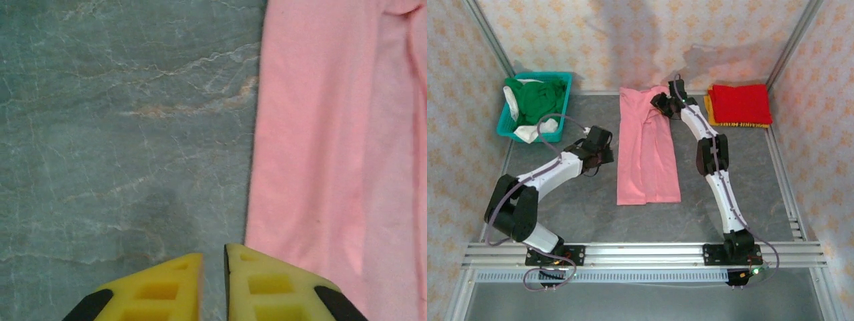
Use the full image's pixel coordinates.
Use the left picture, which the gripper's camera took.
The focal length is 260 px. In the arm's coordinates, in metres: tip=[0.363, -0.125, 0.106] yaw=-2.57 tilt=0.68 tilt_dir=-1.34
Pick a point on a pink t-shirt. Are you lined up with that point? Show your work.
Pink t-shirt: at (333, 134)
Spot straight below the gripper: (181, 235)
Offset right in the picture ~ 0.126 m
Offset up in the picture ~ 0.077 m
Picture right, in the arm's axes = (cos(yaw), sin(yaw)) = (cos(-2.57), sin(-2.57)) = (-0.841, -0.541)
Picture up, in the arm's axes = (-sin(yaw), cos(yaw)) = (0.541, -0.841)
Move = offset right * picture right + offset up * picture up = 0.126 * (-0.841, -0.541) + 0.077 * (0.541, -0.841) = (-0.064, -0.133) m
Goal = tip + move = (0.363, -0.125) + (-0.064, -0.133) = (0.299, -0.258) m
Distance to move = sqrt((-0.064)**2 + (-0.133)**2) = 0.148 m
Lined up (within 0.02 m)? 0.148 >= 0.02, so no
